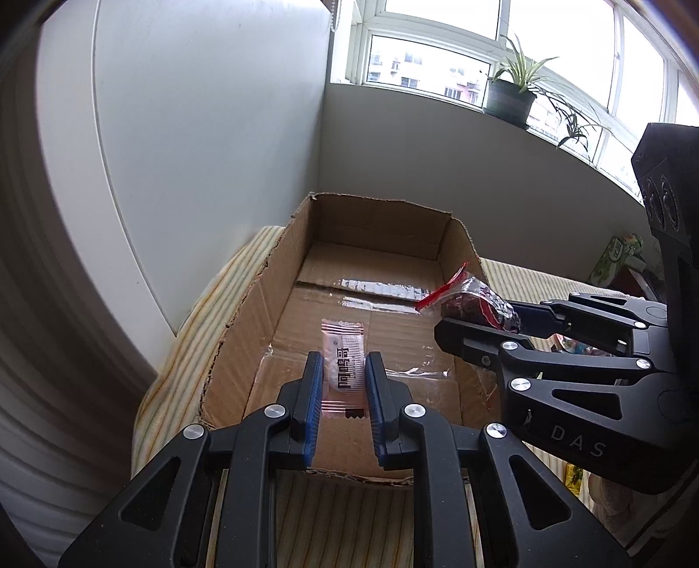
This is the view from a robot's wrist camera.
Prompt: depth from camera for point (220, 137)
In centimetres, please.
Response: 19.9

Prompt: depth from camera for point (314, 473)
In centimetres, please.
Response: 9.2

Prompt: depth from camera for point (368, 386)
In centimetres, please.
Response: 9.8

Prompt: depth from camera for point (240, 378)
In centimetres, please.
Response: 15.1

